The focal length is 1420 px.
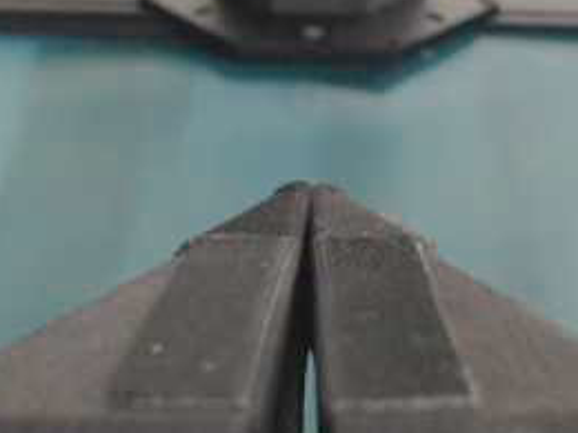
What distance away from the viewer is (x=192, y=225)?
2.138 ft

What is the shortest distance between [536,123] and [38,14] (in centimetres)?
30.2

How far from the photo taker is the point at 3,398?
2.90 inches

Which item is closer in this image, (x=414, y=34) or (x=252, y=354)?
(x=252, y=354)

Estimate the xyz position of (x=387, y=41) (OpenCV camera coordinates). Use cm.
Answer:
(5.5, -9.7, 78.0)

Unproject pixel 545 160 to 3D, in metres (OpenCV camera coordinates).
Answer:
(0.129, -0.028, 0.705)

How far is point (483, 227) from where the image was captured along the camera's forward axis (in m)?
0.652

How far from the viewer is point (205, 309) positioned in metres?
0.091

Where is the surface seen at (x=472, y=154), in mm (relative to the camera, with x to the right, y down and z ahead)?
(92, -31, 710)

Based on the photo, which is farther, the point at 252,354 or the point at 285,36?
the point at 285,36

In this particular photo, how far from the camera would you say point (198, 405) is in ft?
0.240

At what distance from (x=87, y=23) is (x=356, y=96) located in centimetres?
17.7

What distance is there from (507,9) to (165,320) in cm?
78.5

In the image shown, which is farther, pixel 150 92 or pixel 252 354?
pixel 150 92

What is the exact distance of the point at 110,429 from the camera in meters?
0.070

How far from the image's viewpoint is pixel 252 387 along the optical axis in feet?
0.251

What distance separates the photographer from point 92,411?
72 mm

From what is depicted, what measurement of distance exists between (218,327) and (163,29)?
0.749m

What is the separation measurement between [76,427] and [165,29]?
764 millimetres

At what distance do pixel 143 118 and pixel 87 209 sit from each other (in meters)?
0.090

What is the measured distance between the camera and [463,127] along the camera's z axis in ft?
2.406
